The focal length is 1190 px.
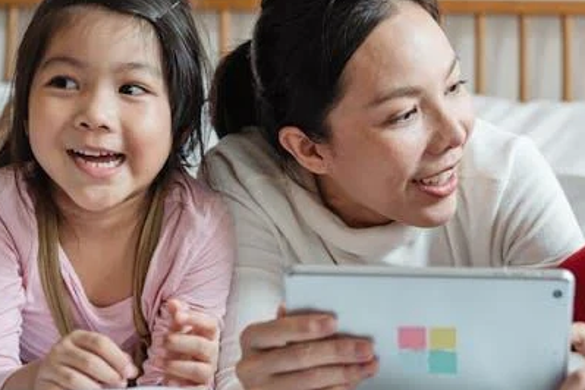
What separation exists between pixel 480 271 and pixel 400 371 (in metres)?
0.11

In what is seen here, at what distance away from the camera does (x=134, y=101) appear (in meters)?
1.10

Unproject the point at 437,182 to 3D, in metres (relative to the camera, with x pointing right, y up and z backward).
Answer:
(0.13, 0.01, -1.09)

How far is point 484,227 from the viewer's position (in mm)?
1169

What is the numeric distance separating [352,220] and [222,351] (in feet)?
0.68

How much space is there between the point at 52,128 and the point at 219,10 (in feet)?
4.90

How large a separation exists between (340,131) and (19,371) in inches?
13.6

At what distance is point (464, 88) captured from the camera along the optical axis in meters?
1.15

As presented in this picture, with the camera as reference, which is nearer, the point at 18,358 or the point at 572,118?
the point at 18,358

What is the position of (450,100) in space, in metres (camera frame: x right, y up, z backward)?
(0.15, 0.09, -1.09)

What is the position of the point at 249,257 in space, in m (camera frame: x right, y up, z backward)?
(-0.04, -0.06, -1.17)

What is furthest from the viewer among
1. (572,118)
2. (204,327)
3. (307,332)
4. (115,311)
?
(572,118)

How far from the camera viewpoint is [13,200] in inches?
44.7

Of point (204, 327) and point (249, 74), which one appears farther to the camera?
point (249, 74)

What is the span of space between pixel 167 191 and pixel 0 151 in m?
0.18

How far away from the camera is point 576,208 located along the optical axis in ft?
6.04

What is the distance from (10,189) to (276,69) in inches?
10.7

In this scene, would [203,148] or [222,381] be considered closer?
[222,381]

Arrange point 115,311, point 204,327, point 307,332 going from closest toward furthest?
1. point 307,332
2. point 204,327
3. point 115,311

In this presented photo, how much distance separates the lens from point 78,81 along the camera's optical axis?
1103 millimetres

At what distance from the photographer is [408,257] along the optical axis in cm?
118

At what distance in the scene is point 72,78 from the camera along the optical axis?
1102 millimetres

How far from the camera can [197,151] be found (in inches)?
54.0
